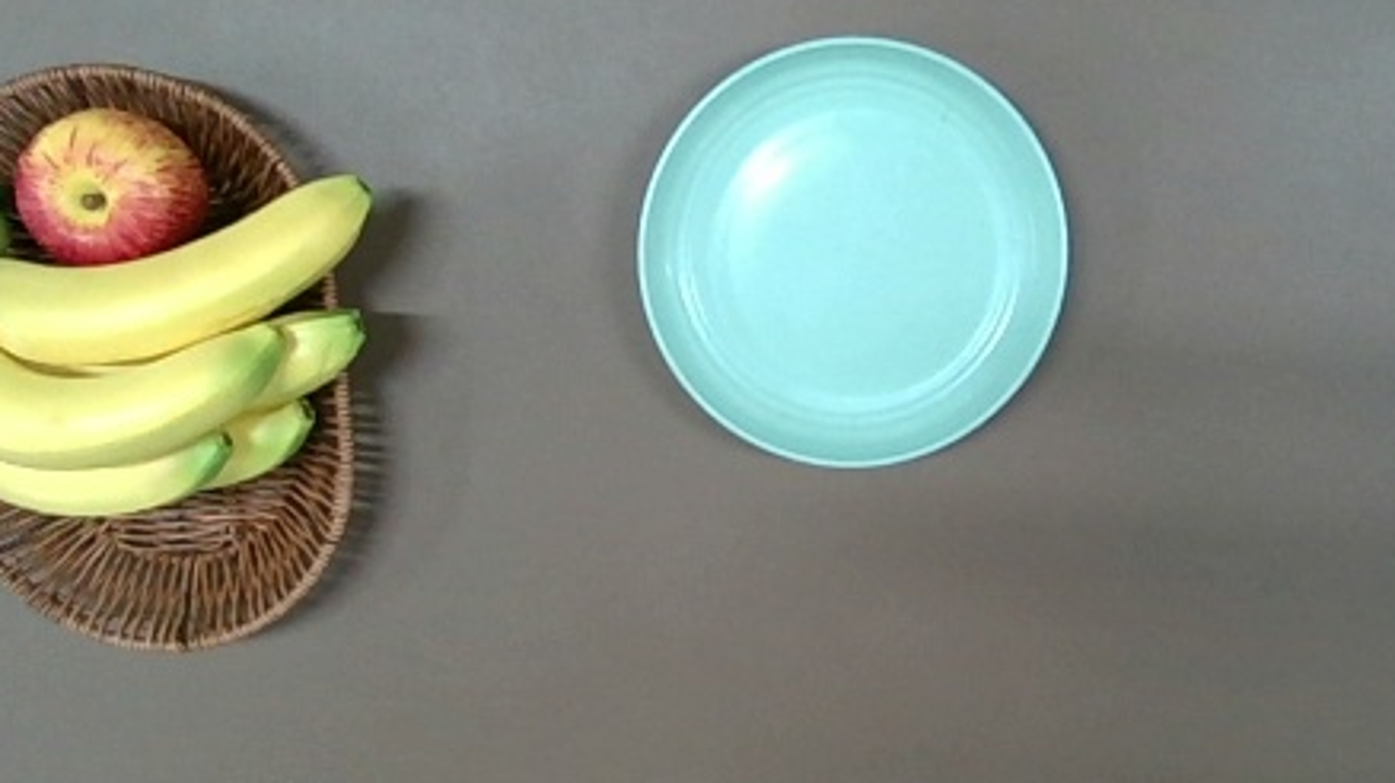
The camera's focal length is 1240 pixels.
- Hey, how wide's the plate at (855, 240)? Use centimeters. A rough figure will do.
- Around 20 cm
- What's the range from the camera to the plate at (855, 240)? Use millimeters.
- Around 590 mm
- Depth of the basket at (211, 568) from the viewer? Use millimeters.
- Around 619 mm
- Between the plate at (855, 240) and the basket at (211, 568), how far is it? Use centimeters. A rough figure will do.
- Around 36 cm
